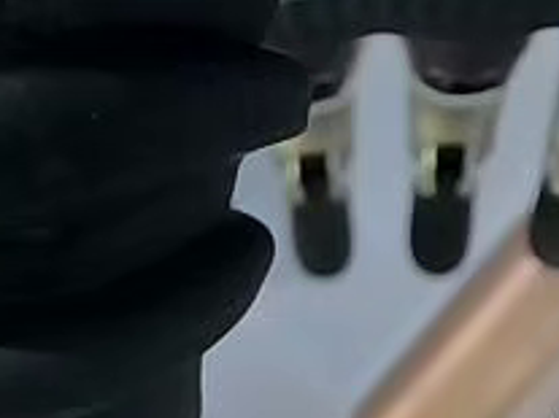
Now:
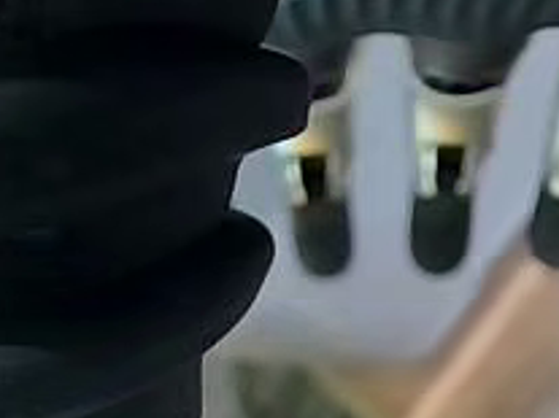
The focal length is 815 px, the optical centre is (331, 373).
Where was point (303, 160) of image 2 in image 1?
on the gripper
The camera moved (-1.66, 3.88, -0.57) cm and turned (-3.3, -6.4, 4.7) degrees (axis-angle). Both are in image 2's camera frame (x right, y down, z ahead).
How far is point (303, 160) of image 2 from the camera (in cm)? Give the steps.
Match in image 1: it moves with the camera, so can't triangulate
Estimated depth ≈ 15.9 cm
